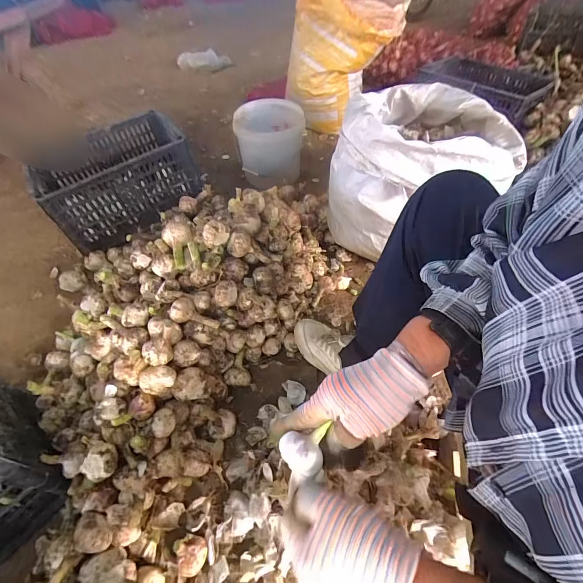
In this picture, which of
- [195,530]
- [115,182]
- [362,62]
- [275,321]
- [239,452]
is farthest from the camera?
[362,62]

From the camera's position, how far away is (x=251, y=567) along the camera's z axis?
1.687 feet

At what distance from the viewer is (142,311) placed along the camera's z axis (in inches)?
24.54

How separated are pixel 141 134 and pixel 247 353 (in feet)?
3.561

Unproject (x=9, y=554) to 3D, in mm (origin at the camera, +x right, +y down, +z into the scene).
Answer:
(-493, 458, 563)

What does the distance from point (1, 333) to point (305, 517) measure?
1.049 m

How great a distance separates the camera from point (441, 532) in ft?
1.659

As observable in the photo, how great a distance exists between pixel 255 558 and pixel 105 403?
36.1 cm

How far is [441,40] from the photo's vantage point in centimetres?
160.0

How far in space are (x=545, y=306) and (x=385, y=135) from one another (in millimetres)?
517

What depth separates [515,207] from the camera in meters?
0.300

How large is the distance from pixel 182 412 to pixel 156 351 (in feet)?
0.473

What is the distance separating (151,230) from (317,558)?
105.5cm

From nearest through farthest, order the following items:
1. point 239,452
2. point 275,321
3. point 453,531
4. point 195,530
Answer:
point 453,531 < point 195,530 < point 239,452 < point 275,321

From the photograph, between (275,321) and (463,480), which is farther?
(275,321)

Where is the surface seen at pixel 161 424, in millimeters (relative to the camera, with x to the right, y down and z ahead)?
(-228, 234, 565)

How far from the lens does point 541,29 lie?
163.3 cm

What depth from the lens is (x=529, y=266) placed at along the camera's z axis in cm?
22.3

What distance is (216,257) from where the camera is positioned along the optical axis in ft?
2.159

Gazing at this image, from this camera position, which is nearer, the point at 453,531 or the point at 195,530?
the point at 453,531

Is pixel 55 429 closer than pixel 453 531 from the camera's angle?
No

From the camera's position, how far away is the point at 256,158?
129.4cm

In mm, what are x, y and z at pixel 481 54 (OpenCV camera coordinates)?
(862, -1074, 1463)
